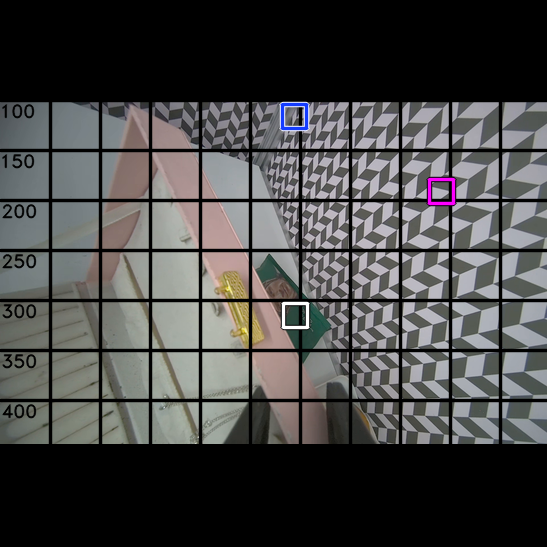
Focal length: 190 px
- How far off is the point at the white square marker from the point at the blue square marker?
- about 46.8 cm
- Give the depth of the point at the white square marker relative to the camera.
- about 41.7 cm
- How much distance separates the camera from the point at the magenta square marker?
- about 28.6 cm
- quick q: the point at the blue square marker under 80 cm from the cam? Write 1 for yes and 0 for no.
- 1
